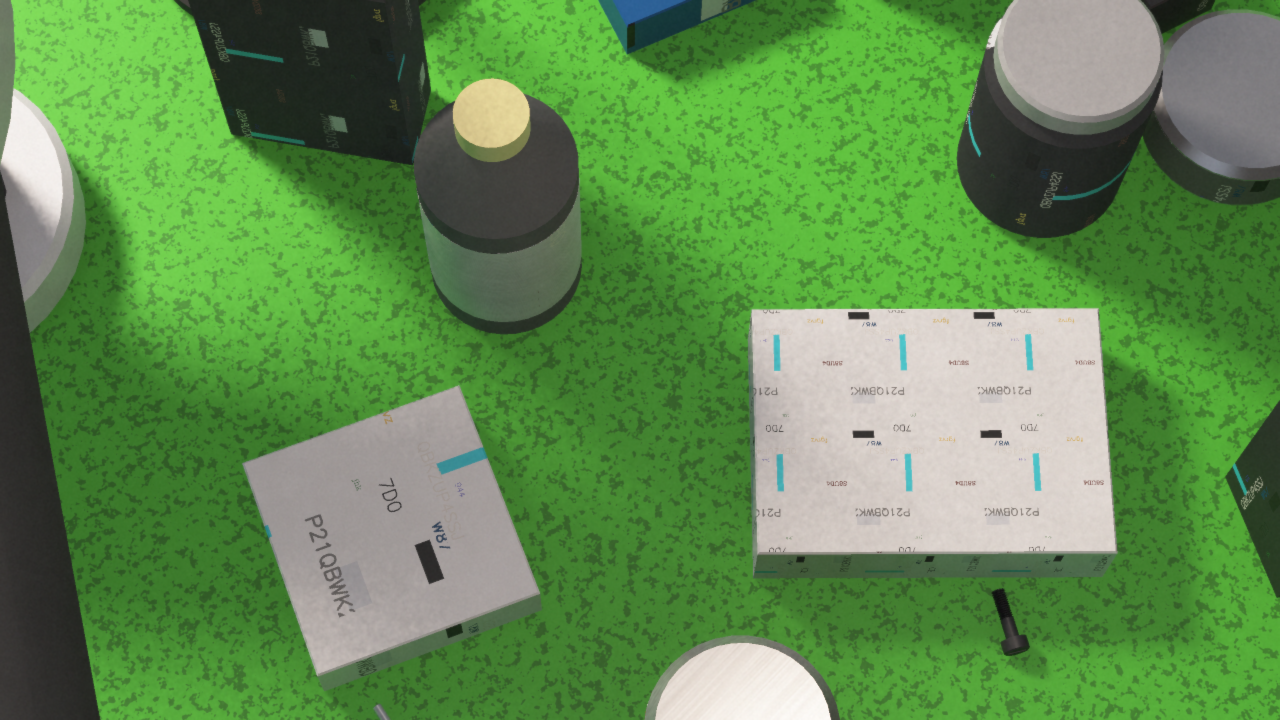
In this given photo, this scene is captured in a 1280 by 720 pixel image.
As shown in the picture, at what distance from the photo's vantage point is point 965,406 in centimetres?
107.3

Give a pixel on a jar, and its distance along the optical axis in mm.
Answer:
(1059, 112), 1033 mm

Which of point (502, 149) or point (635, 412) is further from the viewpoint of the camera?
point (635, 412)

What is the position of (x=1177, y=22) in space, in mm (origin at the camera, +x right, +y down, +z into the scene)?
(248, -156, 1175)

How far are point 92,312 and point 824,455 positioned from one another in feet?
1.083

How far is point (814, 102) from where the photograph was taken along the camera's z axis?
3.821 ft

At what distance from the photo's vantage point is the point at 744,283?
3.714 ft

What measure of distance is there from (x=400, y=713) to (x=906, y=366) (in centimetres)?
25.8

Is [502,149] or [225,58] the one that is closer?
[502,149]

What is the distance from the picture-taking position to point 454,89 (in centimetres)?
116.5

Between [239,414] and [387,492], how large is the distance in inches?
3.37

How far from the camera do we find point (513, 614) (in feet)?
3.499

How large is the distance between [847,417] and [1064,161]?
140mm

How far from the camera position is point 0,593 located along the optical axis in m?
0.765

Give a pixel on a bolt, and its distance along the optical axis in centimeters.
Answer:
(1009,626), 106.8 centimeters

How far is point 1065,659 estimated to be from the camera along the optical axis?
107.2cm

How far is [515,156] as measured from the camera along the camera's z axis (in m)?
1.006

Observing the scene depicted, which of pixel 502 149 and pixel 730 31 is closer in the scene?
pixel 502 149

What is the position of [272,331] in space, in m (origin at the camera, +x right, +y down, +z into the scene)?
(-0.162, -0.013, 1.122)
